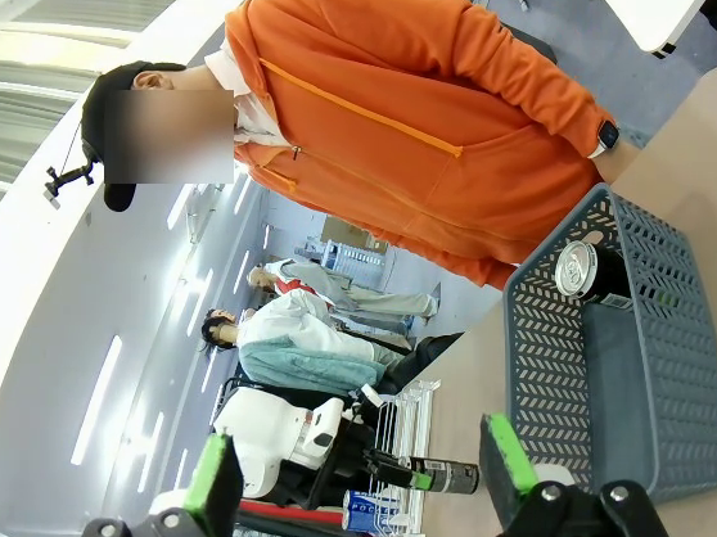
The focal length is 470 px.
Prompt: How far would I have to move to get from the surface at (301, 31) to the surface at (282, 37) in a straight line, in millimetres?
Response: 28

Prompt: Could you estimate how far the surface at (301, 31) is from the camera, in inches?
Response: 22.4

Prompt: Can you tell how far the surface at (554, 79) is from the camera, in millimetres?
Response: 553

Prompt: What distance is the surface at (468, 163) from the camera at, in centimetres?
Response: 64.7

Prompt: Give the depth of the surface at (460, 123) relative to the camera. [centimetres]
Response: 61.7

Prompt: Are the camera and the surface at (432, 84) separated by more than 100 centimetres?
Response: No

